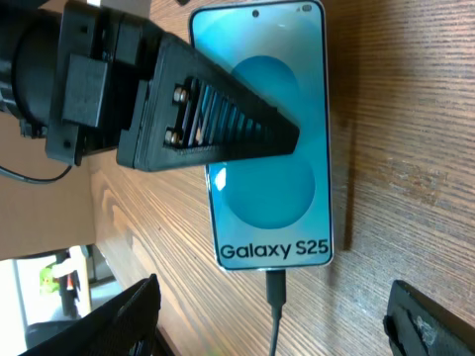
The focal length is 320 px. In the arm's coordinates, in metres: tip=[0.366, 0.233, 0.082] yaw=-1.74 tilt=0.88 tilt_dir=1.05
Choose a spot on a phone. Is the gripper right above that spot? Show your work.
Phone: pixel (262, 39)
Going straight down, the gripper lands at: (418, 229)
Error right in the image ≈ -0.062 m
Error up in the image ≈ 0.092 m
Image right, in the arm's axes = (cos(yaw), sin(yaw)) = (cos(-1.74), sin(-1.74)) = (-0.168, -0.986)
Image up, in the arm's axes = (-sin(yaw), cos(yaw)) = (0.986, -0.168)
Move = error right * image right + error up * image up = -0.062 * (-0.168, -0.986) + 0.092 * (0.986, -0.168) = (0.101, 0.046) m
Target = tip + move = (0.366, 0.233) + (0.101, 0.046) = (0.467, 0.279) m
Distance to move = sqrt(0.101^2 + 0.046^2) = 0.111 m
Lined up (within 0.02 m)? 0.111 >= 0.02, so no
